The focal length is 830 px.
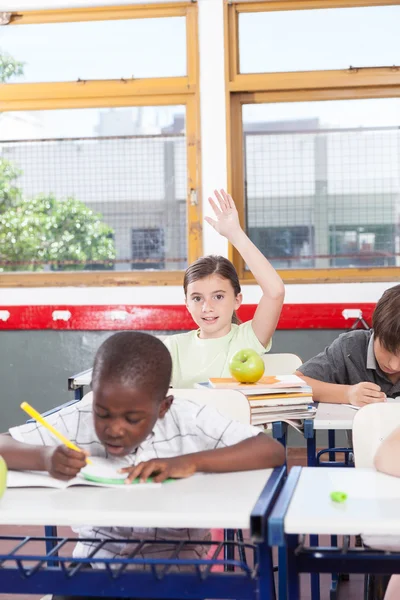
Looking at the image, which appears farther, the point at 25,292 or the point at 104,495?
the point at 25,292

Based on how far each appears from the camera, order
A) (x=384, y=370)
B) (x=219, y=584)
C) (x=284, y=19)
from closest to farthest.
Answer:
(x=219, y=584)
(x=384, y=370)
(x=284, y=19)

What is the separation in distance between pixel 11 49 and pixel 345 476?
3909mm

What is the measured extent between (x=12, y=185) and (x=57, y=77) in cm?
67

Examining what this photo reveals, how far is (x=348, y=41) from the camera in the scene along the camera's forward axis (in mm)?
4430

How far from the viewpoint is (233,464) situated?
1504 millimetres

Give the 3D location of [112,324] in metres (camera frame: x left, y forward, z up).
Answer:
(0.49, 4.66, -0.14)

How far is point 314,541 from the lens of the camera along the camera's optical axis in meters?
2.47

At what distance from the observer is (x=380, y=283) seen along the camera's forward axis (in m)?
4.49

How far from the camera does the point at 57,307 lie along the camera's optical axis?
15.4 ft

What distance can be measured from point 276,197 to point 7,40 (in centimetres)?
178

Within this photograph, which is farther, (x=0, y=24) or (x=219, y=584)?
(x=0, y=24)

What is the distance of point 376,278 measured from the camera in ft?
14.8

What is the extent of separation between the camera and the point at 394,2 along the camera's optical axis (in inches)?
172

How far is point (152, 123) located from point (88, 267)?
0.90 metres

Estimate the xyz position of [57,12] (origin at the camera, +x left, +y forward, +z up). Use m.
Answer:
(0.80, 4.64, 1.61)

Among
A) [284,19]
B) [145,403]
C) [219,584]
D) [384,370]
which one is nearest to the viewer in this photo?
[219,584]

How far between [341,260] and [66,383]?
170 centimetres

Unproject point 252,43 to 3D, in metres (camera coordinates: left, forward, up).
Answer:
(-0.29, 4.52, 1.40)

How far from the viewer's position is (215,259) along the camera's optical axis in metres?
3.09

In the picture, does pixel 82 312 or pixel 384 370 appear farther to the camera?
pixel 82 312

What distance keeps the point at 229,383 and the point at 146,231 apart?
2.41m

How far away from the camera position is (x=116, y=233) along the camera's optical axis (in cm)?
475
